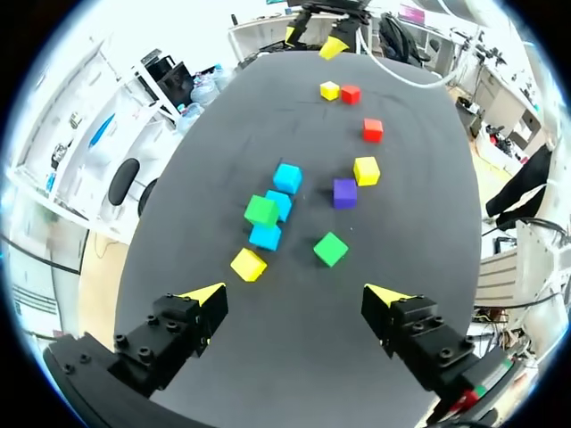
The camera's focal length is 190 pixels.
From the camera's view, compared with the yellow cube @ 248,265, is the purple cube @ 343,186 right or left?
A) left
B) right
B
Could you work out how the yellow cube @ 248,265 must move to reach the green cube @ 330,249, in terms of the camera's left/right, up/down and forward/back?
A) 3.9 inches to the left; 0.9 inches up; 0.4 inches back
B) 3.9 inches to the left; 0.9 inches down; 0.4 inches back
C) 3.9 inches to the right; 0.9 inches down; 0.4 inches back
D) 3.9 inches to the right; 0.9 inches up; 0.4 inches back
D
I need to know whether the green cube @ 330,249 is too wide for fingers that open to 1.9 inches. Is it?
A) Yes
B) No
B
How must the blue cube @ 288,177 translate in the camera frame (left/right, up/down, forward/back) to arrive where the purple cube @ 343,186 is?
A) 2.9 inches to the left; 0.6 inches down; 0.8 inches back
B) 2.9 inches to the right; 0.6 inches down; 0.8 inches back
B
